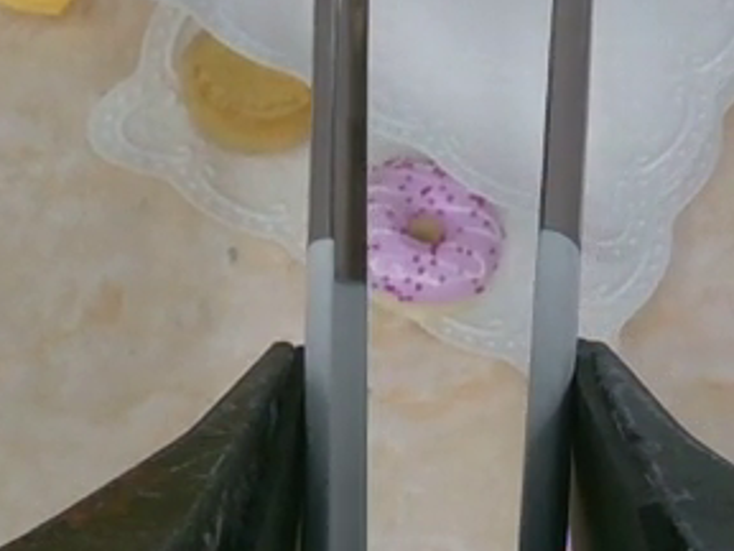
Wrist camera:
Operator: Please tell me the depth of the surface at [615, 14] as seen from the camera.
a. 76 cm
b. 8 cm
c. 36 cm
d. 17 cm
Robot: c. 36 cm
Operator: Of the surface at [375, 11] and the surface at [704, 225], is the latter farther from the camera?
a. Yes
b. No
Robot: a. Yes
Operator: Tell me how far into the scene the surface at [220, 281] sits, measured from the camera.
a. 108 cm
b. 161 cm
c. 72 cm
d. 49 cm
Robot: d. 49 cm
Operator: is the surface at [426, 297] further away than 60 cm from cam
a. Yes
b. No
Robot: b. No
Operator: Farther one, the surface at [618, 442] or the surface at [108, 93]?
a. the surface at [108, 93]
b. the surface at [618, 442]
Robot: a. the surface at [108, 93]
